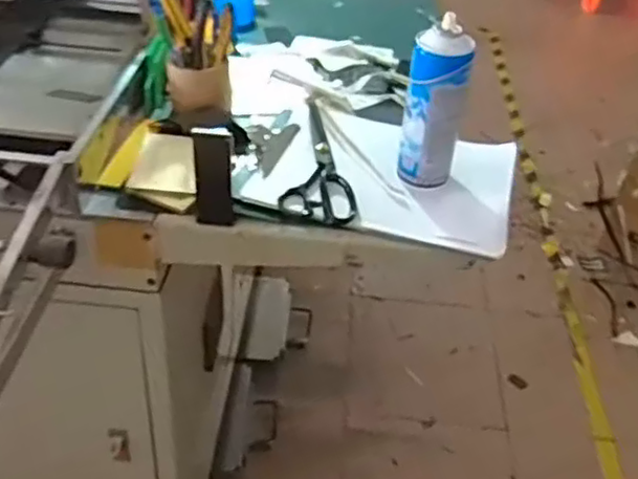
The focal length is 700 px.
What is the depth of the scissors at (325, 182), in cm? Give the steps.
Opposite edges: (317, 104), (282, 216)
Actual size across the view ≈ 14.5 cm
Size in the image = √((317 - 282)² + (216 - 104)²) = 117 px
Depth = focal length × actual size / size in the image = 700 × 14.5 / 117 = 86.8 cm
